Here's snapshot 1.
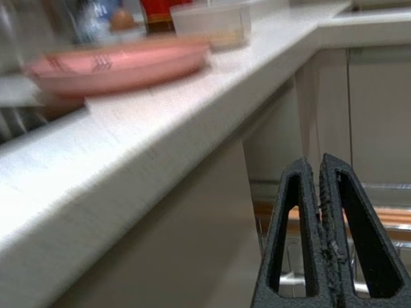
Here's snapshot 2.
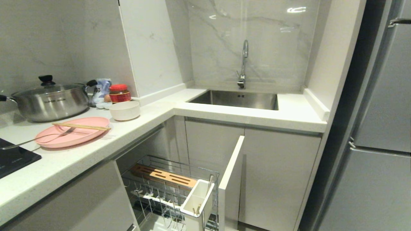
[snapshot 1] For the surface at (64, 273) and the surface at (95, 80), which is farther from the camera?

The surface at (95, 80)

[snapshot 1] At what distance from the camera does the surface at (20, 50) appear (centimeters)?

Around 66.4 cm

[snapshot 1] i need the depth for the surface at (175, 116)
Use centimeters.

Around 34.7 cm

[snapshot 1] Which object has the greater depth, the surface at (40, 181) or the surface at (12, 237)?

The surface at (40, 181)

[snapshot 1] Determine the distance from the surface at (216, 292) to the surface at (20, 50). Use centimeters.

Around 45.4 cm

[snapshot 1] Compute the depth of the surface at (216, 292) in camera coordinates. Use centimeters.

Around 44.6 cm

